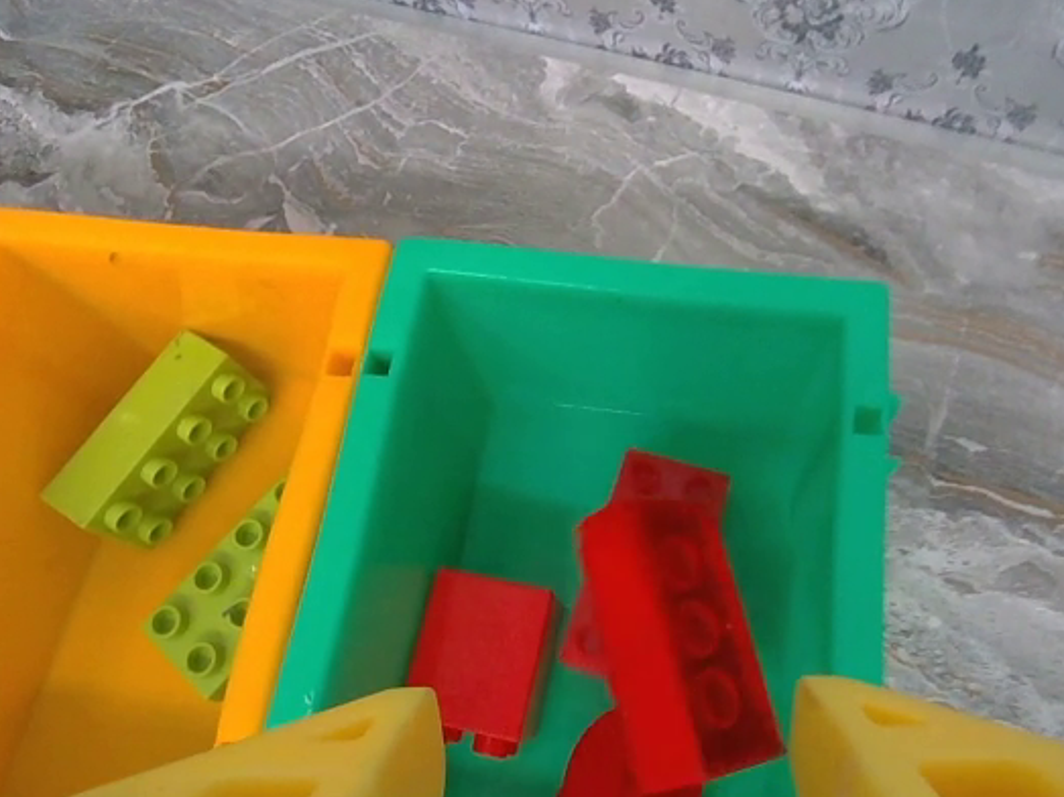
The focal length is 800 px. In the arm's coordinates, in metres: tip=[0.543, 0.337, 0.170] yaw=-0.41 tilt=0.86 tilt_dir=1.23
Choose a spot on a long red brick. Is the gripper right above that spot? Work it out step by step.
Long red brick: at (676, 633)
Spot straight below the gripper: (650, 744)
Offset right in the image ≈ 0.007 m
Offset up in the image ≈ 0.024 m
Image right, in the arm's axes = (cos(yaw), sin(yaw)) = (cos(-0.41), sin(-0.41)) = (0.917, -0.399)
Image up, in the arm's axes = (-sin(yaw), cos(yaw)) = (0.399, 0.917)
Move = offset right · image right + offset up · image up = 0.007 · (0.917, -0.399) + 0.024 · (0.399, 0.917) = (0.016, 0.019) m
New position = tip + move = (0.543, 0.337) + (0.016, 0.019) = (0.559, 0.356) m
Distance to move = √(0.016² + 0.019²) = 0.025 m
Lined up (within 0.02 m)? 0.025 ≥ 0.02, so no
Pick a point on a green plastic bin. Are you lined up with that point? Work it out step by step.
Green plastic bin: at (859, 480)
Spot straight below the gripper: (650, 744)
Offset right in the image ≈ 0.048 m
Offset up in the image ≈ 0.050 m
Image right, in the arm's axes = (cos(yaw), sin(yaw)) = (cos(-0.41), sin(-0.41)) = (0.917, -0.399)
Image up, in the arm's axes = (-sin(yaw), cos(yaw)) = (0.399, 0.917)
Move = offset right · image right + offset up · image up = 0.048 · (0.917, -0.399) + 0.050 · (0.399, 0.917) = (0.064, 0.027) m
New position = tip + move = (0.543, 0.337) + (0.064, 0.027) = (0.607, 0.364) m
Distance to move = √(0.064² + 0.027²) = 0.069 m
Lined up (within 0.02 m)? 0.069 ≥ 0.02, so no
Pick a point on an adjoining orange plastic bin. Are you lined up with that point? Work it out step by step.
Adjoining orange plastic bin: at (35, 358)
Spot straight below the gripper: (650, 744)
Offset right in the image ≈ -0.172 m
Offset up in the image ≈ 0.105 m
Image right, in the arm's axes = (cos(yaw), sin(yaw)) = (cos(-0.41), sin(-0.41)) = (0.917, -0.399)
Image up, in the arm's axes = (-sin(yaw), cos(yaw)) = (0.399, 0.917)
Move = offset right · image right + offset up · image up = -0.172 · (0.917, -0.399) + 0.105 · (0.399, 0.917) = (-0.116, 0.165) m
New position = tip + move = (0.543, 0.337) + (-0.116, 0.165) = (0.427, 0.502) m
Distance to move = √((-0.116)² + 0.165²) = 0.202 m
Lined up (within 0.02 m)? 0.202 ≥ 0.02, so no
